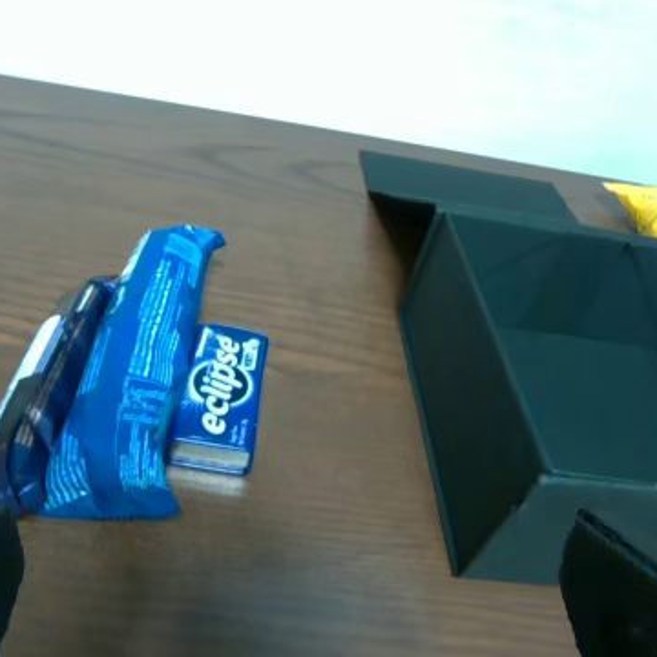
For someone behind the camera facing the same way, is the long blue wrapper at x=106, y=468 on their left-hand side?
Yes
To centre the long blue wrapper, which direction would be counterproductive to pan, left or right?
Right
